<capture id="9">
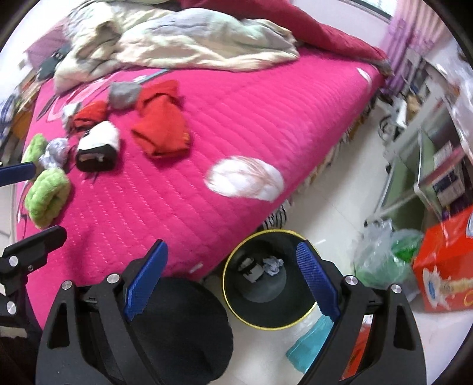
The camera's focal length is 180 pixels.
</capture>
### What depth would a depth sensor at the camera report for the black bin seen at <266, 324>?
It's about 34.4 cm away.

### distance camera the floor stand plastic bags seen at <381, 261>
I'd estimate 40.0 cm.

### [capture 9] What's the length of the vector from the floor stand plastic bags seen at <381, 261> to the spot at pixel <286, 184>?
About 46.8 cm.

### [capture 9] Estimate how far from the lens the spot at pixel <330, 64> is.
I'd say 35.3 cm.

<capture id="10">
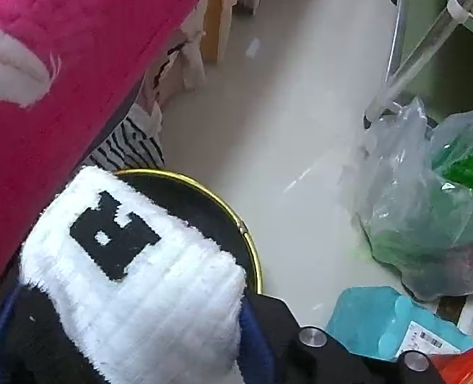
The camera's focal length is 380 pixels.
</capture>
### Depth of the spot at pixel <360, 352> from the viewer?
I'd estimate 48.0 cm.

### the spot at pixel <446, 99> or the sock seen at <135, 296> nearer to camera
The sock seen at <135, 296> is nearer.

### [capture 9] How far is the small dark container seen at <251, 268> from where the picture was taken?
56.9 cm or so.

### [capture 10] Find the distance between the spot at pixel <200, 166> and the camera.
I'd say 64.5 cm.

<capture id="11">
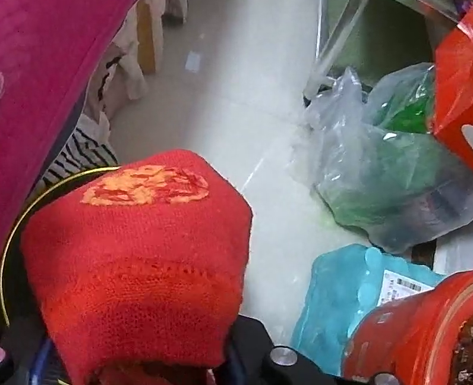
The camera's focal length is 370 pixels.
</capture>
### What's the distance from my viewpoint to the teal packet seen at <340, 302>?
It's roughly 50.8 cm from the lens.

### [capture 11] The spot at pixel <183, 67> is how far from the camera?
It's about 72.8 cm away.

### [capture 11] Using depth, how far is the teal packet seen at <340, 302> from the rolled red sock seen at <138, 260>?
48.5 cm

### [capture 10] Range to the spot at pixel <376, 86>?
Estimated at 77.6 cm.

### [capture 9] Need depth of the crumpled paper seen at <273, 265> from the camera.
Roughly 56.3 cm.

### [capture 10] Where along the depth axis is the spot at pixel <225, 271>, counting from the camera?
It's about 9.3 cm away.

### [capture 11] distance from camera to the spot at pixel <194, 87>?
Somewhere near 71.6 cm.

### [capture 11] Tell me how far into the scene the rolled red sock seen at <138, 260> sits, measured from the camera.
It's roughly 8.1 cm from the lens.

